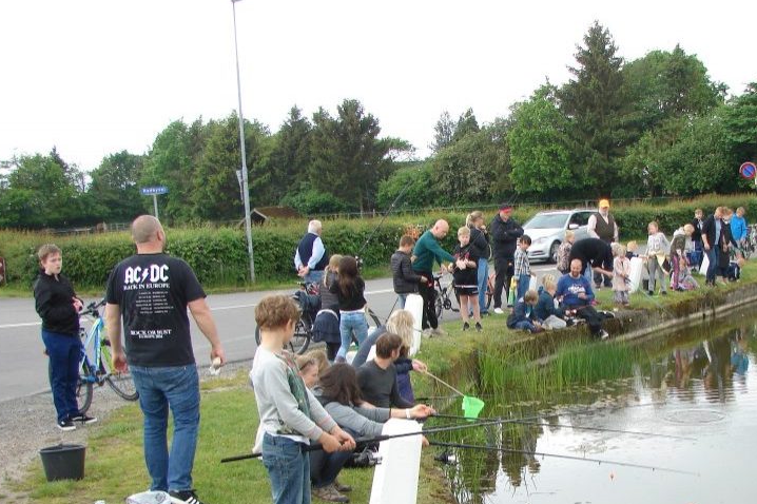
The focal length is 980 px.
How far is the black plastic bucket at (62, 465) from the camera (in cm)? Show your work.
Opposite edges: (40, 458), (85, 458)
Actual span ≈ 34.0 cm
Span in the image = 85 - 40 = 45 px
Distance from the camera = focal length * actual span / span in the image = 980 * 34.0 / 45 = 740.4 cm
